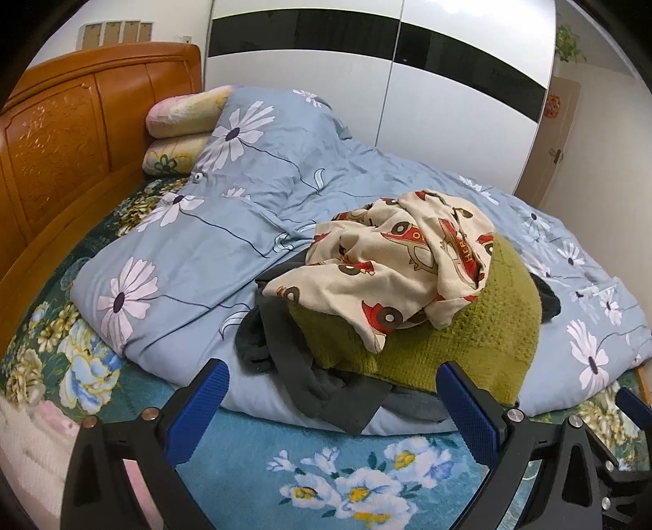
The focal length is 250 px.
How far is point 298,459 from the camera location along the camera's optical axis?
0.242 metres

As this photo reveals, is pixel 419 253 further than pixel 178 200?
No

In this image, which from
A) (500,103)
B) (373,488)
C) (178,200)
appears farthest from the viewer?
(500,103)

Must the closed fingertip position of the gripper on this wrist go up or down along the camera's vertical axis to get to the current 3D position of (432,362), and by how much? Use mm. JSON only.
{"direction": "down", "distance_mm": 50}

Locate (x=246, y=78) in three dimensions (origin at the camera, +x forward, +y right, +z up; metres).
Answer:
(1.055, -0.487, 1.199)

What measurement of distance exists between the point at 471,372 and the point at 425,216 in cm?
17.4

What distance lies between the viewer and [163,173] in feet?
2.384

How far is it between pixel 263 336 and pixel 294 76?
143.4 centimetres

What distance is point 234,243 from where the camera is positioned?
40.1 cm

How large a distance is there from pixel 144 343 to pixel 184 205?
0.329 m

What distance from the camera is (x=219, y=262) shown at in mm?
368

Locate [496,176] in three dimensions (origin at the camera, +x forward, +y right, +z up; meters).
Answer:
(1.274, 1.104, 0.688)

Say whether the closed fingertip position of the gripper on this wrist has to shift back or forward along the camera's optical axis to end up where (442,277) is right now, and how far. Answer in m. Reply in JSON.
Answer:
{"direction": "forward", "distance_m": 0.071}

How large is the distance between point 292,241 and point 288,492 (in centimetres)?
39.4

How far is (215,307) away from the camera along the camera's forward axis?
32.2 cm

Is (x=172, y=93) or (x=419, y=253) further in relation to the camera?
(x=172, y=93)

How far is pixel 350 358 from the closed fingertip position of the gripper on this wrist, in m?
0.128

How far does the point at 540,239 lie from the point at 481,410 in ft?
3.410

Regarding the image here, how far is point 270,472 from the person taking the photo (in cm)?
22.4

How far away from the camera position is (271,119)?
0.584 m

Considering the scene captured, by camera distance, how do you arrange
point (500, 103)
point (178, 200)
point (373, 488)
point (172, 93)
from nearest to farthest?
point (373, 488) → point (178, 200) → point (172, 93) → point (500, 103)

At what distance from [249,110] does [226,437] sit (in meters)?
0.773

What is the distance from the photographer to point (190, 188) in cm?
53.0

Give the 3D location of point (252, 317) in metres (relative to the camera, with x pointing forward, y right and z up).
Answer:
(0.300, -0.096, -0.046)

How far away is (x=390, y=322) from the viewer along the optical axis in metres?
0.226

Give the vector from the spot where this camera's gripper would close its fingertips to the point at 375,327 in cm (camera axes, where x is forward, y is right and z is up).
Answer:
(9.3, 4.2, -0.8)
